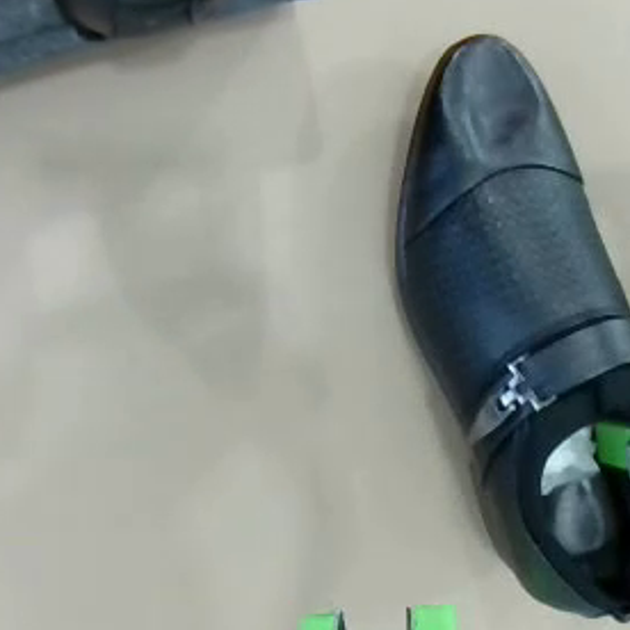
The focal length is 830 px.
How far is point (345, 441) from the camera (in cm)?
41.4
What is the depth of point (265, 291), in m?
0.39
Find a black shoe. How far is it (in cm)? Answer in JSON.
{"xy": [539, 354], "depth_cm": 34.7}
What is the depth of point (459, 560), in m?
0.45
